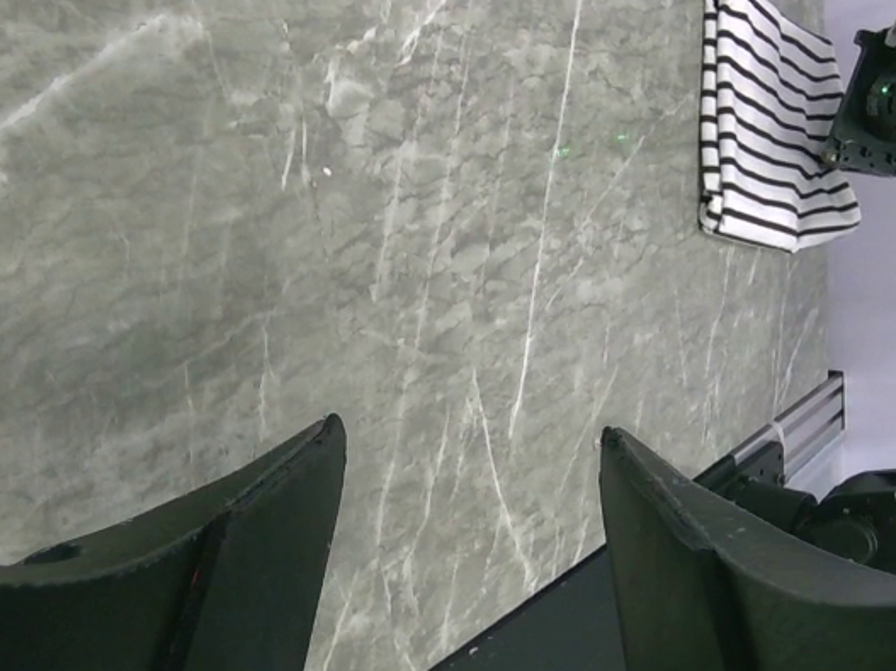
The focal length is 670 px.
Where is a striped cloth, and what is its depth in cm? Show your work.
Pixel: (769, 84)
Edges: (780, 12), (780, 248)
Size in the image = 248 - 12 = 236 px
True size ≈ 19.4 cm
Depth = focal length × true size / size in the image = 670 × 19.4 / 236 = 55.1 cm
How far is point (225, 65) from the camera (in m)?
0.25
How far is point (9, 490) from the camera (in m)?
0.21
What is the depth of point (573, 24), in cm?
38.7
